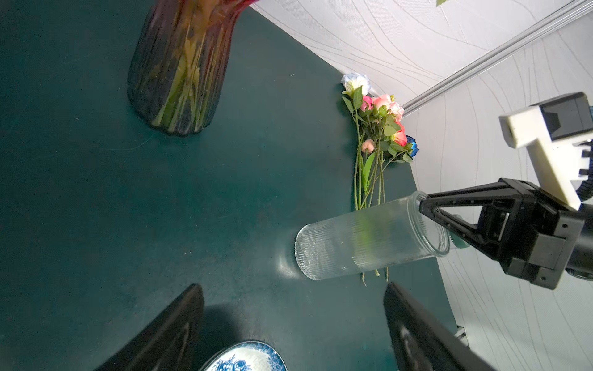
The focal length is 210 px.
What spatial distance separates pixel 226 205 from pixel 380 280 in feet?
1.219

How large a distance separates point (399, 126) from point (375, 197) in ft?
0.808

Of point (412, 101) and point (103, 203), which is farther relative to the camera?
point (412, 101)

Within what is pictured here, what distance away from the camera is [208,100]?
0.260 meters

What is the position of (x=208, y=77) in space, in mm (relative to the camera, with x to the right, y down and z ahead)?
(-94, -106, 231)

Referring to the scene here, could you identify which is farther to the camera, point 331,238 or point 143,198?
point 331,238

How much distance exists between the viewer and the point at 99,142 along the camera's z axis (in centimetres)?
23.5

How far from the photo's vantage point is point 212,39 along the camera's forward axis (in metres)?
0.194

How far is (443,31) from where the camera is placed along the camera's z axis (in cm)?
57.3

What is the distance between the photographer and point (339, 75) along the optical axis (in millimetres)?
640

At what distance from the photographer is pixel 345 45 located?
0.586 metres

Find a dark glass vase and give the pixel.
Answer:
(179, 71)

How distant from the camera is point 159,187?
0.257 metres

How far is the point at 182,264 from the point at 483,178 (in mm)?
829

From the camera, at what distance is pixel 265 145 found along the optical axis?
1.242 ft

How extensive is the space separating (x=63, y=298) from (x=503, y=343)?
2.968 ft

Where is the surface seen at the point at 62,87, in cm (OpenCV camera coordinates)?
(-25.7, -9.5, 23.0)

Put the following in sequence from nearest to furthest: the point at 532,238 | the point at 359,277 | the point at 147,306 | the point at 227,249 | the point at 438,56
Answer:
the point at 532,238, the point at 147,306, the point at 227,249, the point at 359,277, the point at 438,56
